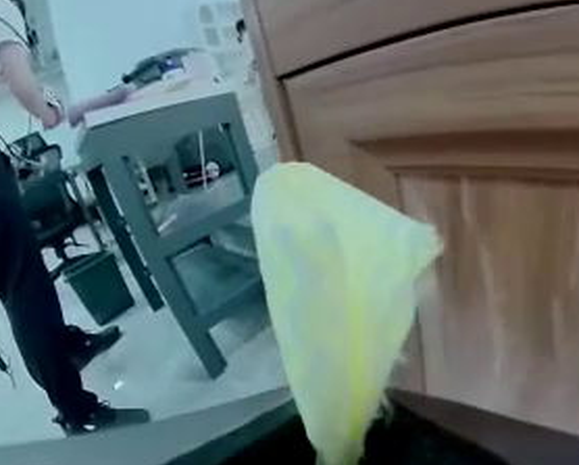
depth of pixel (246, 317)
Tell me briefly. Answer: Roughly 115.9cm.
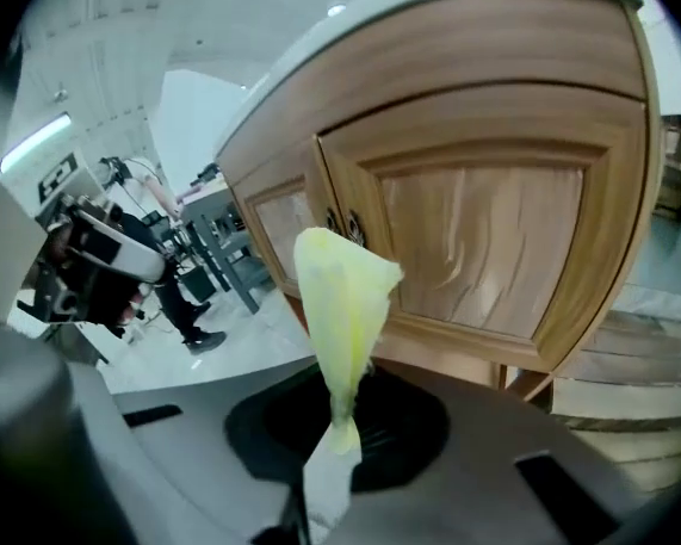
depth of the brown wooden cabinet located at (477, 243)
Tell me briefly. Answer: Roughly 12.9cm.
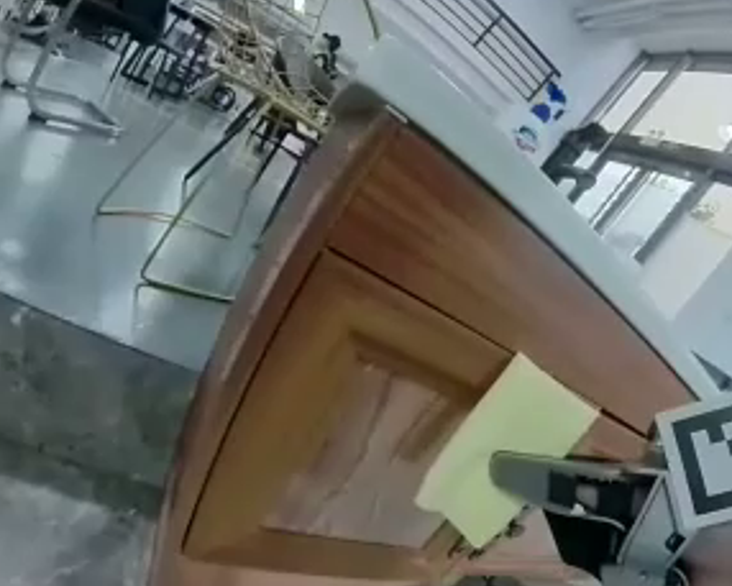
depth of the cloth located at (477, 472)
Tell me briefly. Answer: Roughly 25.0cm.
